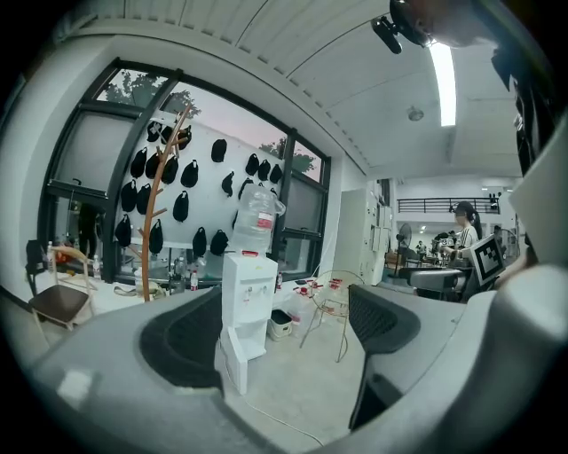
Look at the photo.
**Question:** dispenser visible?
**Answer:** yes

